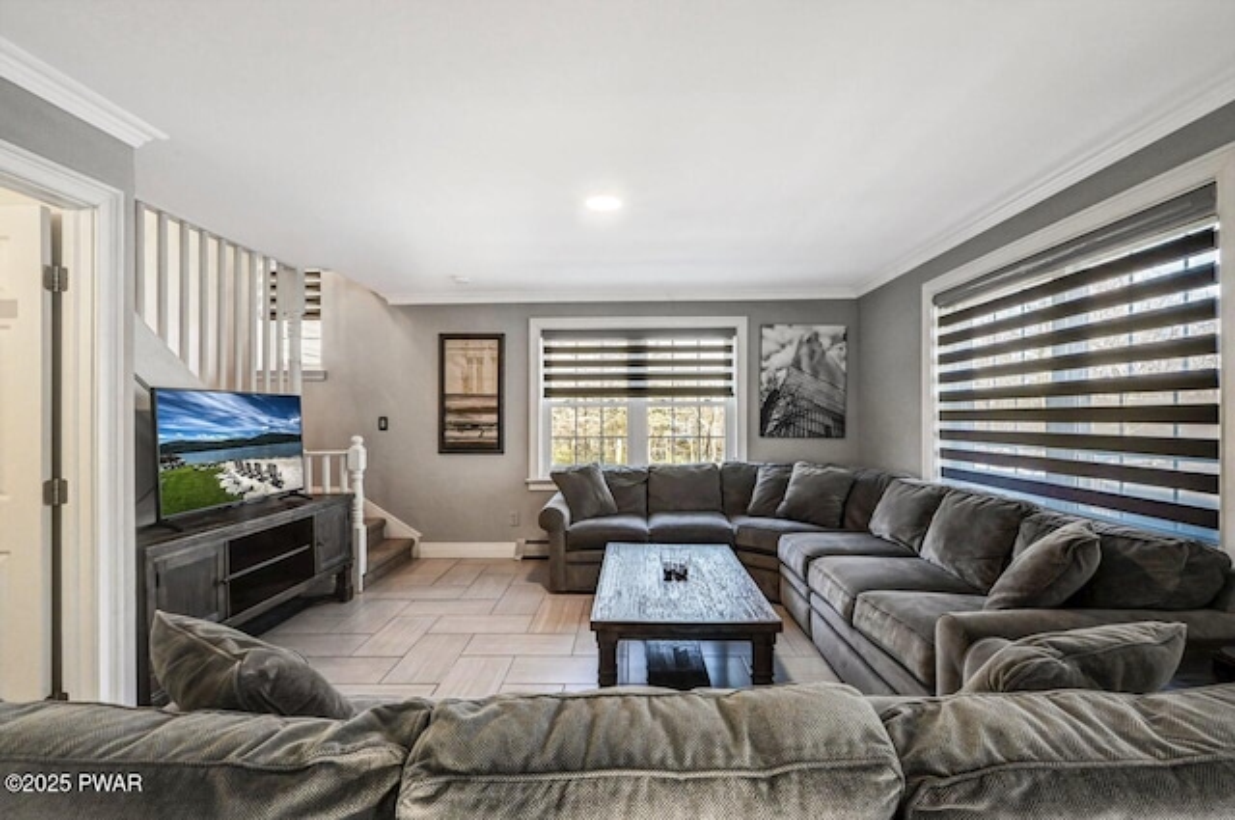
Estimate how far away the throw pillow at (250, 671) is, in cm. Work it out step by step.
Opposite edges: (150, 660), (351, 703)
Physical size ≈ 38.0 cm
Size in the image = sqrt((351 - 150)^2 + (703 - 660)^2) = 206 px
Focal length ≈ 560 px
Depth = focal length * physical size / size in the image = 560 * 38.0 / 206 = 103.3 cm
